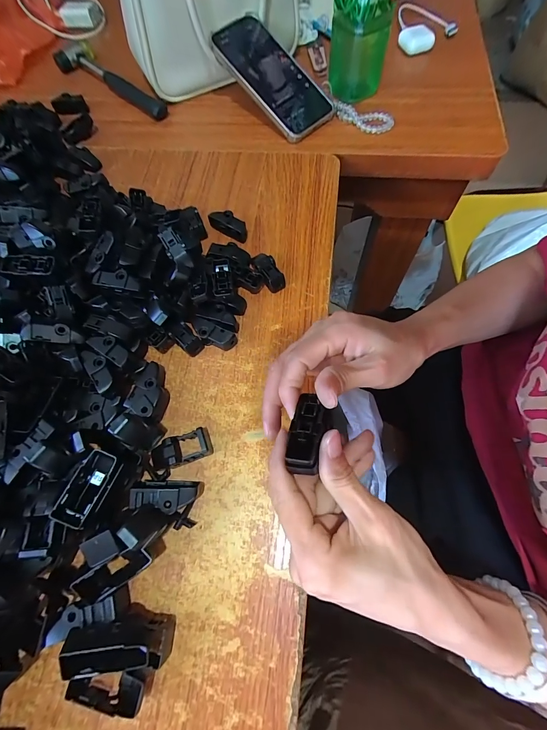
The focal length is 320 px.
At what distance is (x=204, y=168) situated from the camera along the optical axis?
0.402m

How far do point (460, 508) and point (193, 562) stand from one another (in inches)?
11.49

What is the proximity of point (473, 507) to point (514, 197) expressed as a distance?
731 millimetres

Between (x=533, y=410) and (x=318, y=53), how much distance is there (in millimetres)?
564

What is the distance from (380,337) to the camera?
20.9cm

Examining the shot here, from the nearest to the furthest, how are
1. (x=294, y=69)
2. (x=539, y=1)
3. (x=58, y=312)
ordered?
(x=58, y=312) → (x=294, y=69) → (x=539, y=1)

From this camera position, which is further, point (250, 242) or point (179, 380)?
point (250, 242)

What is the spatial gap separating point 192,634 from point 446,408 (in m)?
0.347

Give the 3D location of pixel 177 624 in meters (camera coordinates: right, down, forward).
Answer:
(-0.069, 0.186, 0.228)

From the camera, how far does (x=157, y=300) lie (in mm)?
280

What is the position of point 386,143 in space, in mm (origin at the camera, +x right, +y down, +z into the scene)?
(143, -279, 402)

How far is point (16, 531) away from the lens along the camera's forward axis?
0.744ft

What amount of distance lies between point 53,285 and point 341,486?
0.286 m

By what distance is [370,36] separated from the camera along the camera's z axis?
1.219ft

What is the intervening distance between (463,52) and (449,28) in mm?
47

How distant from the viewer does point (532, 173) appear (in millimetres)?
1309

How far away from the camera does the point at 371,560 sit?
0.526ft

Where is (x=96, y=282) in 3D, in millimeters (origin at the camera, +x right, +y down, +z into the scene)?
(-161, -75, 289)

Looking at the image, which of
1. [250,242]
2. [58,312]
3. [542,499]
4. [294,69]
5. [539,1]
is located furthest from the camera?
[539,1]

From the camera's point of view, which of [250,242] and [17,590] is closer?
[17,590]

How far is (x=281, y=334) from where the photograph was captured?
0.310 m

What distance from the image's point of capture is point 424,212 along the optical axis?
478 mm

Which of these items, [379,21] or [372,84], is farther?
[372,84]
